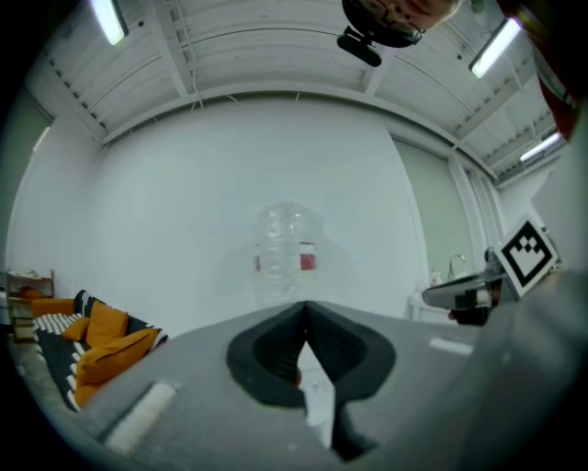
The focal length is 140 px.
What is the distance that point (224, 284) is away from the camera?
70.4 cm

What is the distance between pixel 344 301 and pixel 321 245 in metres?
0.362

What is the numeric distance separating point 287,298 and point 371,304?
2.007 ft

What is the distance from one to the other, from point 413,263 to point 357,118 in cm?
151.4

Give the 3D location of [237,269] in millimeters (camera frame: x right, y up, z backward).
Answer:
(-341, -204, -732)

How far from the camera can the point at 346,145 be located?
3.376ft

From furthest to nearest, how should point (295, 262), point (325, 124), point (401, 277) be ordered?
point (325, 124), point (401, 277), point (295, 262)

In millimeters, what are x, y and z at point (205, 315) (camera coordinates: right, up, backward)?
(-537, -471, -647)

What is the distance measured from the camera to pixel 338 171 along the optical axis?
953mm

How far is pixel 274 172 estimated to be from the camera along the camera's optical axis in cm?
90.3

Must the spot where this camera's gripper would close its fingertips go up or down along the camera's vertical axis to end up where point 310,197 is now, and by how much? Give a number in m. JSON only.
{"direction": "up", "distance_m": 0.291}

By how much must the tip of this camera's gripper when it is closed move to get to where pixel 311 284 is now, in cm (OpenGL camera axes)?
(4.5, -14.2, -40.1)

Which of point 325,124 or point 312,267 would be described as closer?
point 312,267

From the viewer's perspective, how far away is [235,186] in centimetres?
85.4

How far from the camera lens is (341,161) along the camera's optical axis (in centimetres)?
97.9

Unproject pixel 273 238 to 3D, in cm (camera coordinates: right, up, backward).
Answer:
(-8.9, -1.8, -49.2)

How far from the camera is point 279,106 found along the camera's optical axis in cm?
110.6

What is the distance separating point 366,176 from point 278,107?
3.621 feet

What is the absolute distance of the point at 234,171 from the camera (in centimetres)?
88.1

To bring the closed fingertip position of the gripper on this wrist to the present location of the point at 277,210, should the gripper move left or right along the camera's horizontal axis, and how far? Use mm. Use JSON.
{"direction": "left", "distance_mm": 89}

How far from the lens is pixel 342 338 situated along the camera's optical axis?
0.063 metres

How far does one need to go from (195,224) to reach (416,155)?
8.140ft

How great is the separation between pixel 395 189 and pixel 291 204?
969 millimetres

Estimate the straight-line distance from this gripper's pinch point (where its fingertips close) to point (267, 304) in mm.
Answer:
417

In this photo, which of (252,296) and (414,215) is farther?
(414,215)

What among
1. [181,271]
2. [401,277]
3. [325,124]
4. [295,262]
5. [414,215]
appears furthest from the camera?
[325,124]
